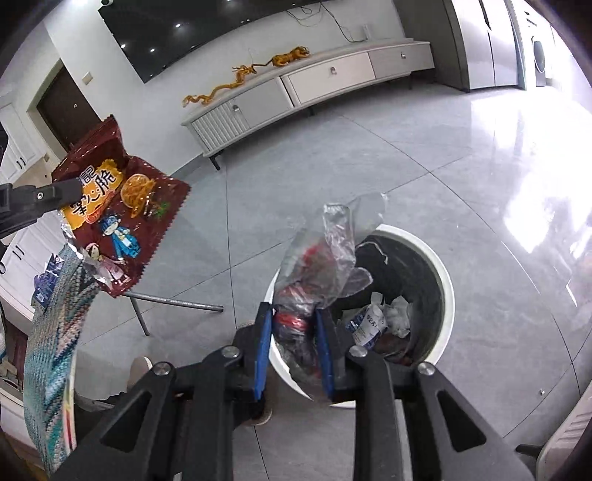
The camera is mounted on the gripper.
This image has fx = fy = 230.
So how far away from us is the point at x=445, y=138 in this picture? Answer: The point at x=445, y=138 is at a depth of 0.755 meters.
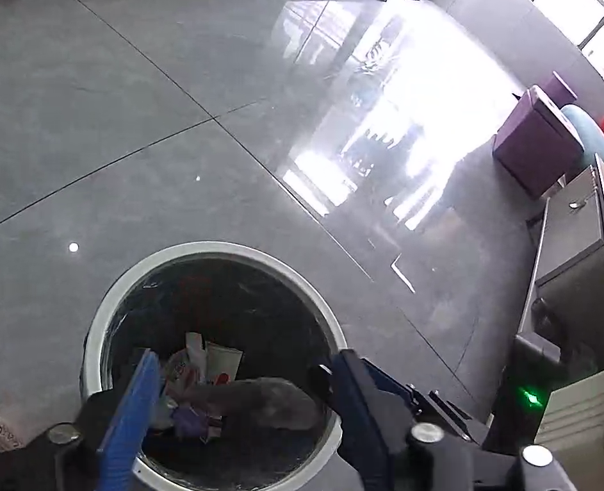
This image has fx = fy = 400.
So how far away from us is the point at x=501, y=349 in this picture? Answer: The point at x=501, y=349 is at a depth of 0.954 meters.
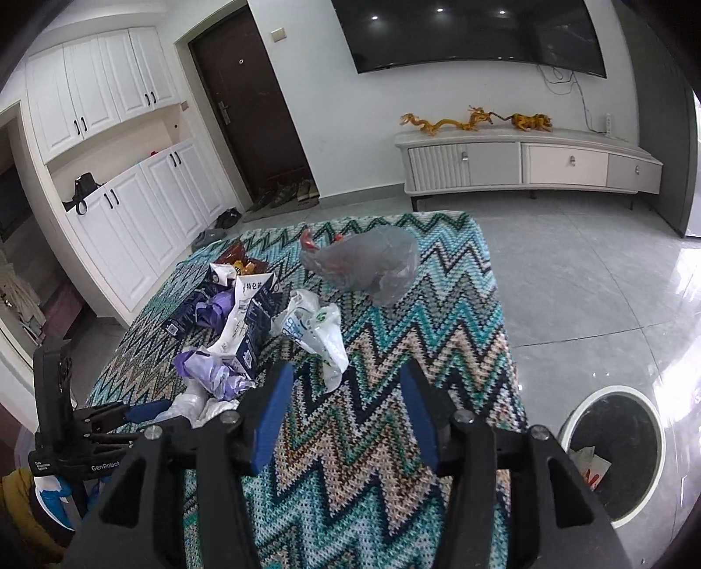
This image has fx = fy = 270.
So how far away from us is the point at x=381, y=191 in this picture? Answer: The point at x=381, y=191 is at a depth of 1.596 meters.
